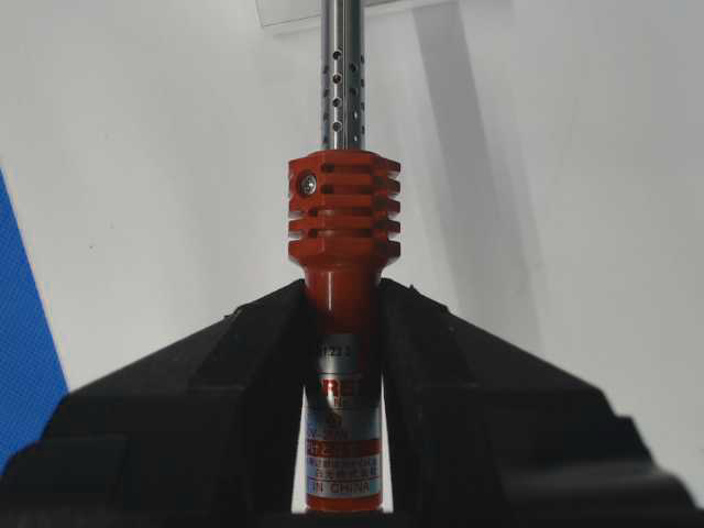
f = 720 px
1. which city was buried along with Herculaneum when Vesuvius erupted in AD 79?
Pompeii
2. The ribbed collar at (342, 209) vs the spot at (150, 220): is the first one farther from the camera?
no
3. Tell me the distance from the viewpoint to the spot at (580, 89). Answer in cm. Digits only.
20.4
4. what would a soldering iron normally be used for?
It melts solder to join wires and electronic components.
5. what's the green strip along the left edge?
It's blue, not green.
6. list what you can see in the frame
A red tool with a perforated metal shaft held between black gripper fingers, a white surface, a blue area at the left and part of a pale object at the top.
